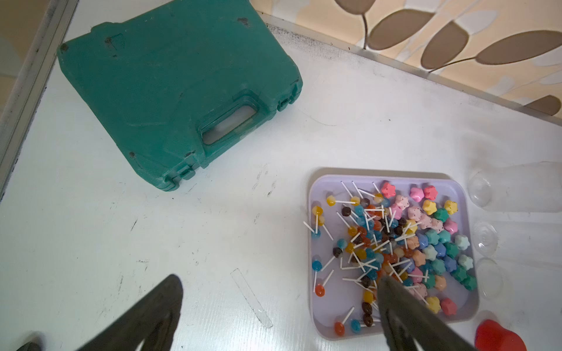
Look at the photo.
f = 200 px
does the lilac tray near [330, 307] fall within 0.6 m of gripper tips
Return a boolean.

true

